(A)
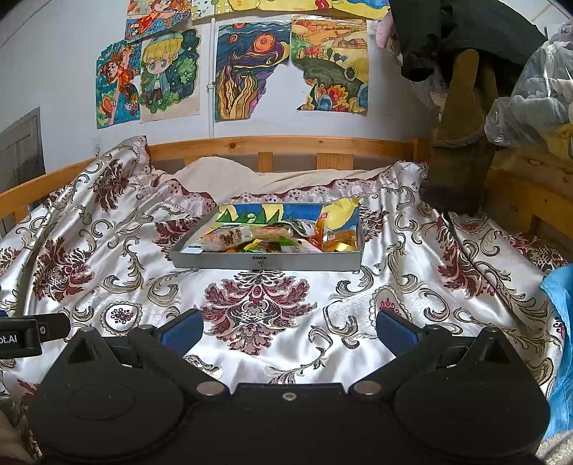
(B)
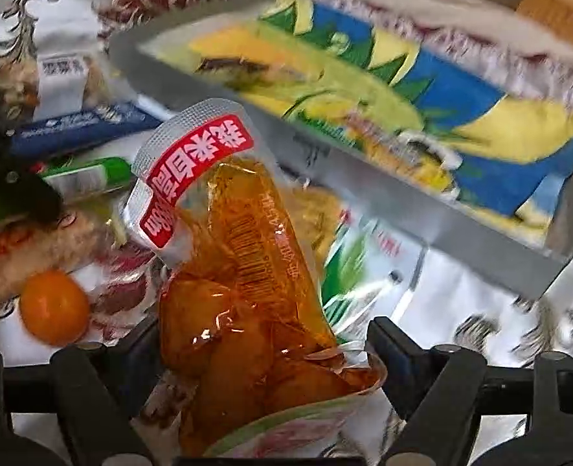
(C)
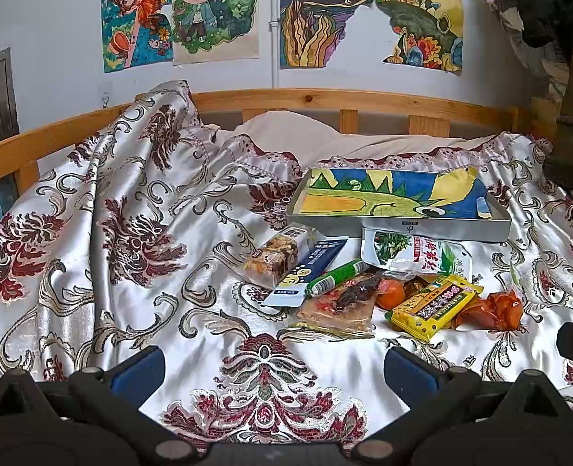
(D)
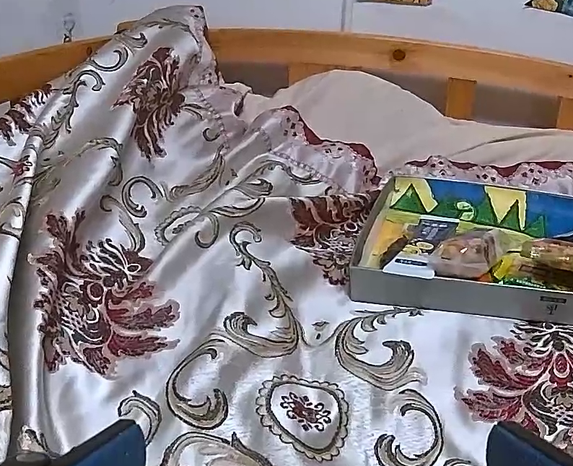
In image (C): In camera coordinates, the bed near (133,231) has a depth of 448mm.
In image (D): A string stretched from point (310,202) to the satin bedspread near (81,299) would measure 270mm.
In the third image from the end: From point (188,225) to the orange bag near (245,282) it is 24mm.
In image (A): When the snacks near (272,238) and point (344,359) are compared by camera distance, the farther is the snacks near (272,238).
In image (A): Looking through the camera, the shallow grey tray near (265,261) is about 448mm away.
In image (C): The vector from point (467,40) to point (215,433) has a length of 1095mm.
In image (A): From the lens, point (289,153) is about 839mm away.
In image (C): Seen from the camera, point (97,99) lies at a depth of 968mm.
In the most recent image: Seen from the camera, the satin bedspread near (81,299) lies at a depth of 398mm.
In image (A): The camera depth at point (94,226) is 521mm.
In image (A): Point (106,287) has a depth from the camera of 361mm.
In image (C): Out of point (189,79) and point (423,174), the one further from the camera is point (189,79).
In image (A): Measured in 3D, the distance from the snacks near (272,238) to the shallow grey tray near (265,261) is 44mm.
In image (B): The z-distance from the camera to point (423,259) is 276mm.
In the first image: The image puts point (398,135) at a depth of 834mm.
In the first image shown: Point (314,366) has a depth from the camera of 269mm.
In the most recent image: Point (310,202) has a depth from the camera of 574mm.
